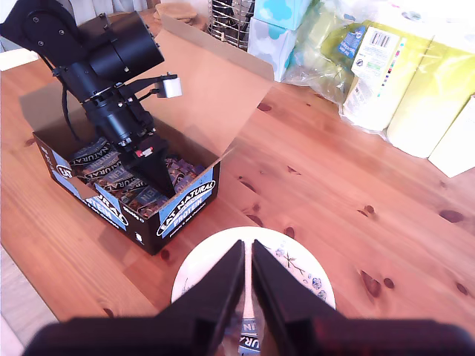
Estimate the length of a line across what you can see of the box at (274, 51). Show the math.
Real size: about 10.1 cm
Endpoints: (249, 43), (289, 57)
Size in the image = sqrt((289 - 249)^2 + (57 - 43)^2) = 42 px
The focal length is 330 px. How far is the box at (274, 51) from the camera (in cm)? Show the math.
Depth = focal length * real size / size in the image = 330 * 10.1 / 42 = 79.4 cm
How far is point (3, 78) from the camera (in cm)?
70.7
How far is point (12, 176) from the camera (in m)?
0.531
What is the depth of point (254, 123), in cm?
68.6
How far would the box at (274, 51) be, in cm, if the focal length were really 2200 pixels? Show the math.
Depth = focal length * real size / size in the image = 2200 * 10.1 / 42 = 529.0 cm
